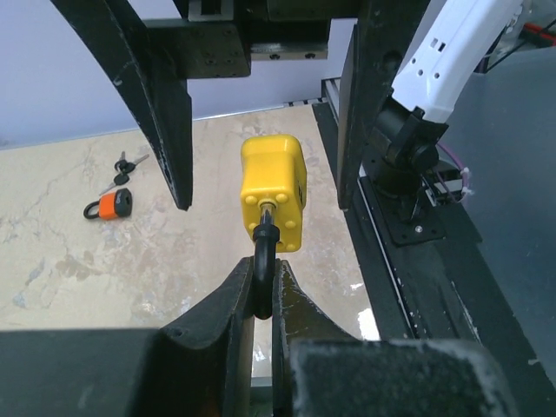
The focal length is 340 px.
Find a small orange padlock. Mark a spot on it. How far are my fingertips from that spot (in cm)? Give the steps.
Where the fingertips would meet: pixel (264, 267), depth ≈ 14.8 cm
Small orange padlock: pixel (115, 204), depth ≈ 50.3 cm
Forward = object depth - fingertip depth = 50.3 - 14.8 = 35.5 cm
Right of the fingertips ≈ -24.4 cm
Down from the fingertips ≈ -3.4 cm
Distance = sqrt(forward^2 + right^2 + down^2) = sqrt(35.5^2 + (-24.4)^2 + (-3.4)^2) = 43.2 cm
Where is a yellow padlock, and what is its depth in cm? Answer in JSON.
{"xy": [273, 162], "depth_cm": 14.9}
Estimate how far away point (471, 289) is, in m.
0.399
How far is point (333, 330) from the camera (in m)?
0.076
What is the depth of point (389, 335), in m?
0.385
